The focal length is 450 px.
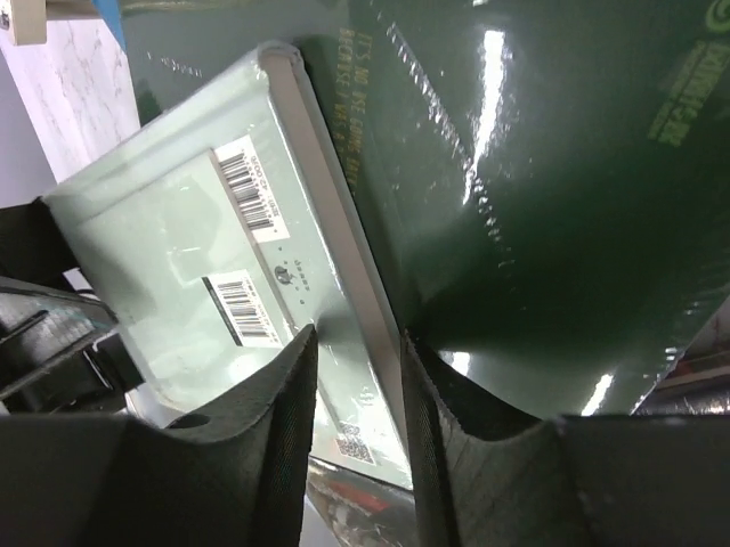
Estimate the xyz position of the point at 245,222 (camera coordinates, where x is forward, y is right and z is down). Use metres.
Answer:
(0.145, -0.038, -0.017)

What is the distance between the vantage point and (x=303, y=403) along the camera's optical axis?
0.106m

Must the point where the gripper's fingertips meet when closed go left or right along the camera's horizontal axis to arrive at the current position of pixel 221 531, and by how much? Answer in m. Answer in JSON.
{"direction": "left", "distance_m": 0.016}

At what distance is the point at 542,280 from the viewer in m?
0.109

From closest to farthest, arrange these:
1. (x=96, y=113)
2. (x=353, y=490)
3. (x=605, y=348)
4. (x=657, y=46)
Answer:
1. (x=657, y=46)
2. (x=605, y=348)
3. (x=353, y=490)
4. (x=96, y=113)

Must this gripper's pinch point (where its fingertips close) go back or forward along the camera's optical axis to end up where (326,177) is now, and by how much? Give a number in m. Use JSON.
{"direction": "back", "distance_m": 0.021}

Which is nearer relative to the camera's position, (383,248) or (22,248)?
(383,248)

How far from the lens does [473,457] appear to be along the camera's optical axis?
1.88 inches

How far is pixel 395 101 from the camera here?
0.112m

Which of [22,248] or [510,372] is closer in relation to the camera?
[510,372]

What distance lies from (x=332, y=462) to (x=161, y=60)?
172 mm

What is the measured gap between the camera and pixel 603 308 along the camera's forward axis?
102 millimetres

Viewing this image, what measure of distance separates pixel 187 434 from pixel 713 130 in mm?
100

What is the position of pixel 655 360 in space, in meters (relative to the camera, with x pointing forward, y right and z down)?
(0.101, 0.067, 0.020)

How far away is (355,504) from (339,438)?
55 mm

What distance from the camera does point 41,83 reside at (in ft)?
1.463

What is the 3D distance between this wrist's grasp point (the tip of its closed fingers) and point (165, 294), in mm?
108

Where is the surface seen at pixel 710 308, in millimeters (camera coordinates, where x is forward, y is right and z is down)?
(90, 71, 7)

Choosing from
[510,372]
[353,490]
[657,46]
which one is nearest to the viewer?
[657,46]

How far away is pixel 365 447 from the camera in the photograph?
16.4cm

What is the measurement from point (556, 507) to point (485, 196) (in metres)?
0.083

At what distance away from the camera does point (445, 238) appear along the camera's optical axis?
4.77 inches

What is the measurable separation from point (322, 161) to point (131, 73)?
0.112 meters

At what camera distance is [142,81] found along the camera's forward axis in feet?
0.587

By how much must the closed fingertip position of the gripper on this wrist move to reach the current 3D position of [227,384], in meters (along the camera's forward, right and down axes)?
(0.061, -0.062, 0.031)

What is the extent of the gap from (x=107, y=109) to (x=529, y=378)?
38.4 centimetres

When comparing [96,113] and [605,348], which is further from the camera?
[96,113]
